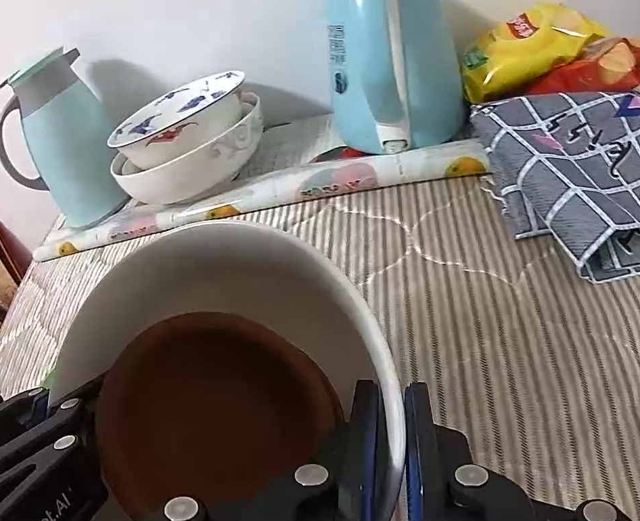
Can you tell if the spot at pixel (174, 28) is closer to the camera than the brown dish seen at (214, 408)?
No.
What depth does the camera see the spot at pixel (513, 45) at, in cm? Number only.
37.9
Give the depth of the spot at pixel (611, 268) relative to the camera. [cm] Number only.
25.9
